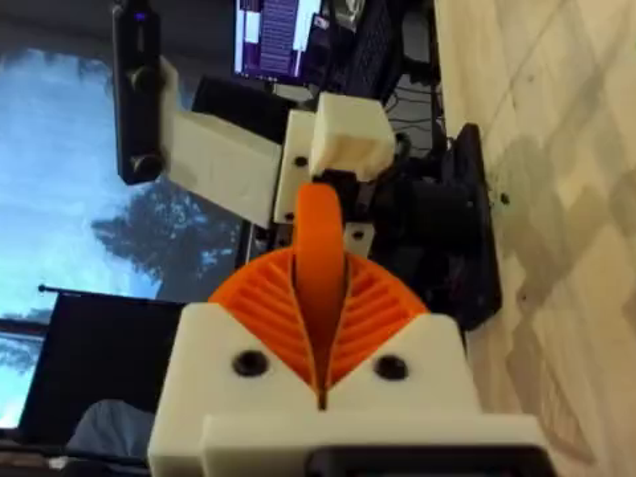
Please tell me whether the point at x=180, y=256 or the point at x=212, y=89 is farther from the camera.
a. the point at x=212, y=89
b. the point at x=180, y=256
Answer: b.
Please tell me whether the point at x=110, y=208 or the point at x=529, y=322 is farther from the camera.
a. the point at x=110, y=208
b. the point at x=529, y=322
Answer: a.
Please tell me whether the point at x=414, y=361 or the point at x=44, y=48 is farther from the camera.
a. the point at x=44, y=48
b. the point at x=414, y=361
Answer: a.
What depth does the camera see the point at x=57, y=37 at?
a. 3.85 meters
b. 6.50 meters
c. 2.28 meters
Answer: c.
